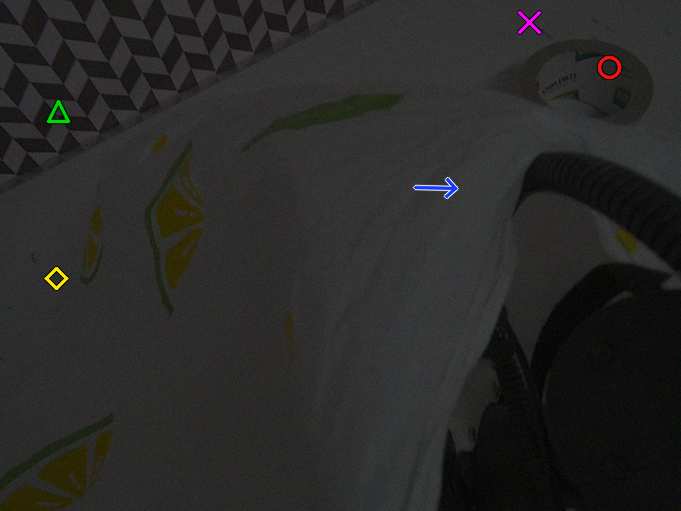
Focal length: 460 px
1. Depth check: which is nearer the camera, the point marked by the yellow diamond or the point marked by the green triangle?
the point marked by the yellow diamond
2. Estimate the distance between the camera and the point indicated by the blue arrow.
10cm
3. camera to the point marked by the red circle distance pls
42cm
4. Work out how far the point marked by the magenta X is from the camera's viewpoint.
52cm
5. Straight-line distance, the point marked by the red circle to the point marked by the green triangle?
54cm
